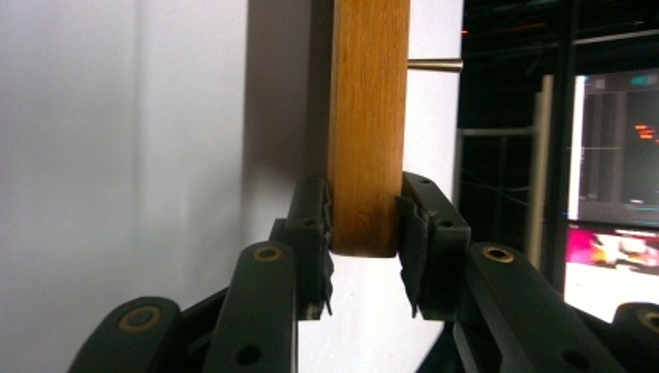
With the surface at (173,106) set to zero depth, the surface at (594,128) sits at 160.7 centimeters.
With the surface at (230,348) set to zero depth, the surface at (414,44) sits at 25.6 centimeters.
With the surface at (338,314) set to zero depth, the surface at (512,31) sits at 150.3 centimeters.
